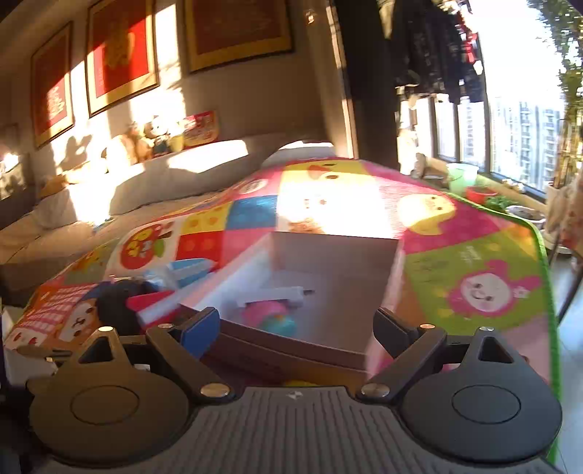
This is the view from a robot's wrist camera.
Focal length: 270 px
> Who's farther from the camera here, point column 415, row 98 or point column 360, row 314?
point column 415, row 98
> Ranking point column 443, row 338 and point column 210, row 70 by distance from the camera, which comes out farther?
point column 210, row 70
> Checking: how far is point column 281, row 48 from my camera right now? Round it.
4 feet
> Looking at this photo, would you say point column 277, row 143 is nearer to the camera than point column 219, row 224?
no
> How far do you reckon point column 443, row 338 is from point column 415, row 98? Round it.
6 feet
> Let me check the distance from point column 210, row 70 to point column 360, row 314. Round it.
6 feet
